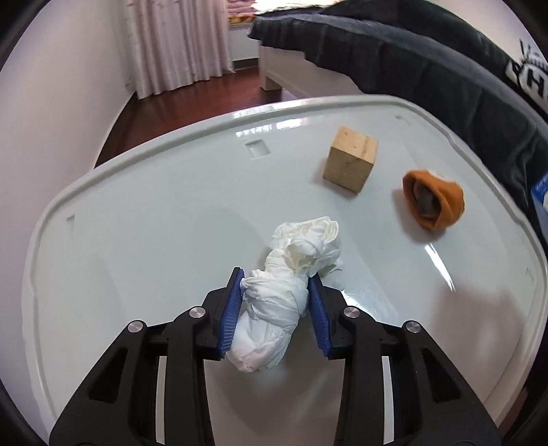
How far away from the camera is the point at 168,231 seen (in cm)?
14.4

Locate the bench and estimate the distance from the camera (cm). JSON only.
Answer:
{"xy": [144, 240], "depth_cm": 13.9}

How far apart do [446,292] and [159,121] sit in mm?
1394

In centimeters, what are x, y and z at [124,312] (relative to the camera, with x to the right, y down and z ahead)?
(-10.3, 6.0, 10.7)

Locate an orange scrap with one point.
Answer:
[435,202]

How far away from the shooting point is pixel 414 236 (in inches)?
5.46

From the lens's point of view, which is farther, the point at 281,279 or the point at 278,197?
the point at 278,197

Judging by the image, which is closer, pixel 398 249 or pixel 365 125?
pixel 398 249

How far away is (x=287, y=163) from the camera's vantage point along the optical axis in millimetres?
182

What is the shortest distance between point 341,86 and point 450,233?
54.5cm

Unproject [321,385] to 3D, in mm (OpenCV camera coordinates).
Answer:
(25, 87, 87)

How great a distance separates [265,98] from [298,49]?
1.912 feet

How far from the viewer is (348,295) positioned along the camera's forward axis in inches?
4.61

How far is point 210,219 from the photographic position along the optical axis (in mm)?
149

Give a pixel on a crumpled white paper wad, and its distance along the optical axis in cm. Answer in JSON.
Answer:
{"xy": [291, 274], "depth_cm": 9.9}

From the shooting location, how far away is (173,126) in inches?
37.96

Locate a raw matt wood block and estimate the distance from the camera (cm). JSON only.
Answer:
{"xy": [351, 159], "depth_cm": 13.6}

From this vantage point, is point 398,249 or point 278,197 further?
point 278,197

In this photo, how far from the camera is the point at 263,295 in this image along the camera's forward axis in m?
0.091

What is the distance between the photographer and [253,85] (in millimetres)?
1224

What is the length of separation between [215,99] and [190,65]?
540 millimetres
